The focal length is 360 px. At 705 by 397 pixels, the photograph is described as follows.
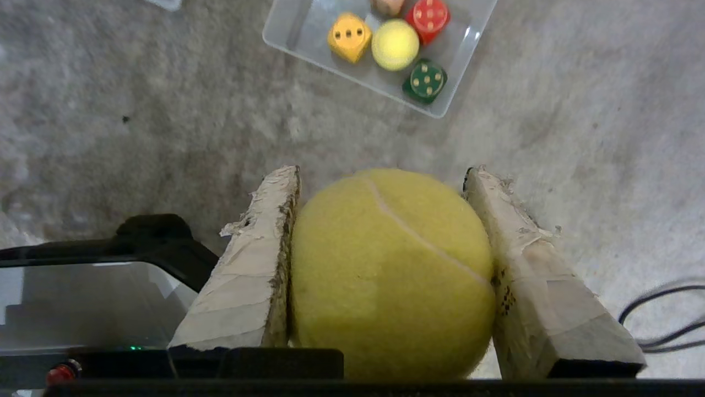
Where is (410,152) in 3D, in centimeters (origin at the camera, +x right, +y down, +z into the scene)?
(8.9, -7.4, 55.1)

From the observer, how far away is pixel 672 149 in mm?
545

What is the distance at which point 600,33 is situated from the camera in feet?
1.68

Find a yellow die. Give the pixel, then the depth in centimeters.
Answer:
[347,36], 47.6 centimeters

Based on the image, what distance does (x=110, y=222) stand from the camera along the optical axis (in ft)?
1.95

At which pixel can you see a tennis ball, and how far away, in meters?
[394,44], 0.470 meters

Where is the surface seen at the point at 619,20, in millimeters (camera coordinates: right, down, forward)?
(388, -262, 509)

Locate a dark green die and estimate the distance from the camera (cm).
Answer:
(424, 81), 48.2 cm

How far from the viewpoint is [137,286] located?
344 mm

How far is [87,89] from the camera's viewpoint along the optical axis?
1.818ft

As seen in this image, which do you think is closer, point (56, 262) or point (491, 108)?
point (56, 262)

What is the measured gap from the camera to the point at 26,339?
1.184ft

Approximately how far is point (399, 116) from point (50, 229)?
24.20 inches

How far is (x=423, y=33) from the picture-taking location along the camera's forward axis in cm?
47.7

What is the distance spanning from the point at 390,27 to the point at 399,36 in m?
0.02

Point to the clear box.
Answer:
[292,33]

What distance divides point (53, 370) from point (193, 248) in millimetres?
177

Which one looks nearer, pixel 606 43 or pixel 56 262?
pixel 56 262

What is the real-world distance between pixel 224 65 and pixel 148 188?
236mm

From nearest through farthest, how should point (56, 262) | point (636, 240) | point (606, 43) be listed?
point (56, 262), point (606, 43), point (636, 240)

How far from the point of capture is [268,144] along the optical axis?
0.56 metres

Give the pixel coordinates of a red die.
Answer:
(428, 15)
